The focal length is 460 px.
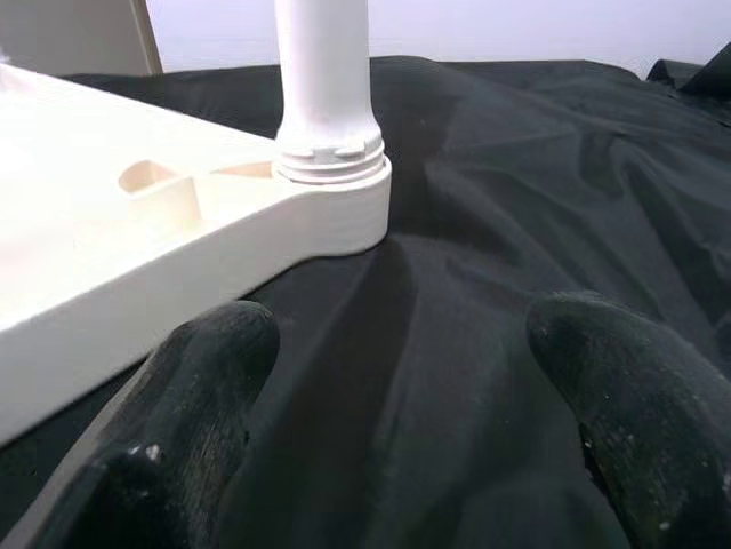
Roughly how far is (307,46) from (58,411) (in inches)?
6.27

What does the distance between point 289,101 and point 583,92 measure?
34.3 centimetres

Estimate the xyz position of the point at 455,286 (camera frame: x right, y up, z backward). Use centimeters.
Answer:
(3.8, -0.7, -20.1)

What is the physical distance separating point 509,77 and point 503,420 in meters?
0.410

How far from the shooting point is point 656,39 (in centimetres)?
44.2

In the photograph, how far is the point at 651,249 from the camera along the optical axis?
0.221 metres

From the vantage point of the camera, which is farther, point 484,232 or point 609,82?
point 609,82

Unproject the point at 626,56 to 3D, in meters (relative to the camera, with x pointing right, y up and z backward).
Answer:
(0.255, 0.210, -0.451)

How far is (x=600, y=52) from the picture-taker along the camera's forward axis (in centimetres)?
45.2

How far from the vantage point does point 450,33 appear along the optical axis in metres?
0.463

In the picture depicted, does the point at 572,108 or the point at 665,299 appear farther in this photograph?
the point at 572,108

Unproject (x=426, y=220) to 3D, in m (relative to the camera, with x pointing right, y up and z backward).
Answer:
(0.031, 0.027, -0.246)

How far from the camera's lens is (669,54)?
1.462ft

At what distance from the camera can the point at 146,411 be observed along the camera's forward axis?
0.200 ft

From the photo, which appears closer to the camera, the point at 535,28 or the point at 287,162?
the point at 287,162

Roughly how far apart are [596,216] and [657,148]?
114 mm

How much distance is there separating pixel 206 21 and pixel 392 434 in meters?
0.510

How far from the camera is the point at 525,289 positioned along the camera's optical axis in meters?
0.197

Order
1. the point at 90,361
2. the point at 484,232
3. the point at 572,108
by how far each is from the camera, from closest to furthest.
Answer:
the point at 90,361 → the point at 484,232 → the point at 572,108

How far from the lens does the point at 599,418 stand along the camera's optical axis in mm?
77

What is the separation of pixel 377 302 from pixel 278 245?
0.164 ft

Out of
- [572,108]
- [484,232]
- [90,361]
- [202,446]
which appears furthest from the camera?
[572,108]

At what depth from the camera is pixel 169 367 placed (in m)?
0.069
